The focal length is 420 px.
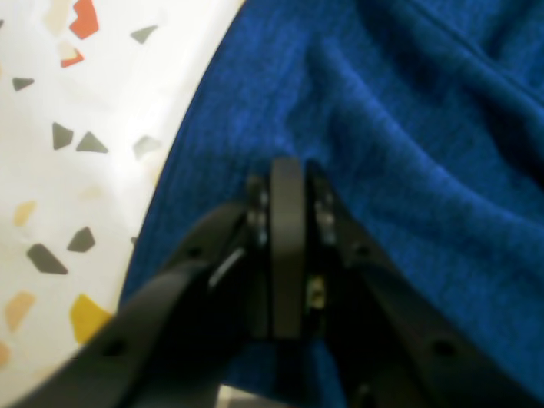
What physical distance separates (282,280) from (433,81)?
79 mm

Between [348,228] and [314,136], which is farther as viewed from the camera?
[314,136]

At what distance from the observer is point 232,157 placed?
13.1 cm

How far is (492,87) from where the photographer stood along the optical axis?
0.393 ft

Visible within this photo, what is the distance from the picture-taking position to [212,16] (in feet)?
0.466

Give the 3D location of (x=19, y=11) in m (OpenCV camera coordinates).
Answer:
(-0.089, -0.068, 0.150)

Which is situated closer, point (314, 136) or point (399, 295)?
point (399, 295)

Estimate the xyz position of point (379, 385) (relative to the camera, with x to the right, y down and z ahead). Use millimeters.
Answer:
(19, 32, 73)

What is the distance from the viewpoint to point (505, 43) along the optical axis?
0.125 meters

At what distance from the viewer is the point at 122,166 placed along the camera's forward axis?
136 millimetres

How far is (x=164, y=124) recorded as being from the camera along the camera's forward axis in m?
0.137

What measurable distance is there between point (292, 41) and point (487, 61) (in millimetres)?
60

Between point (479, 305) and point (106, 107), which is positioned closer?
point (479, 305)

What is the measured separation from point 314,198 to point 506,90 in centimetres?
6.6

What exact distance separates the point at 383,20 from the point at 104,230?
11.0 centimetres

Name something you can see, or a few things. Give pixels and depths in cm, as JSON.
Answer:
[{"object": "blue fabric", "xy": [512, 124], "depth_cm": 11.9}]

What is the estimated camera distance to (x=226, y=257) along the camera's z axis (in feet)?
0.289

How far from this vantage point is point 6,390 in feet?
0.404
